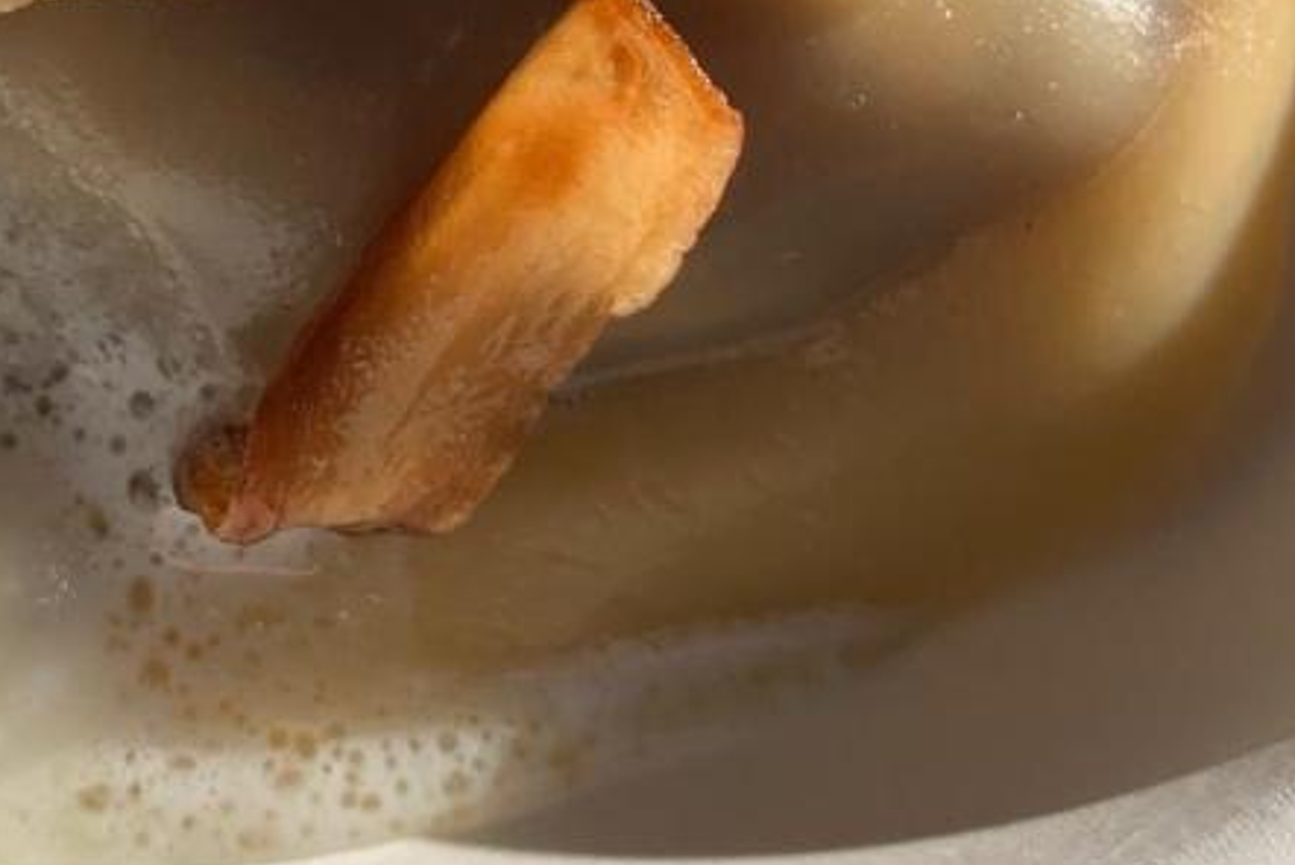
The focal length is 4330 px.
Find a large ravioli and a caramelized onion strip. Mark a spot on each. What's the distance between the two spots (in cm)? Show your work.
Large ravioli: at (271, 121), depth ≈ 19.3 cm
Caramelized onion strip: at (484, 282), depth ≈ 18.5 cm
Gap in the image plane ≈ 1.1 cm
Depth gap = 19.3 - 18.5 = 0.8 cm
Distance = sqrt(gap in the image plane^2 + depth gap^2) = sqrt(1.1^2 + 0.8^2) = 1.4 cm
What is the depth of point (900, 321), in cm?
19.9
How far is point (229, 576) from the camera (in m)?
0.195
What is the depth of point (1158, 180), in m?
0.200
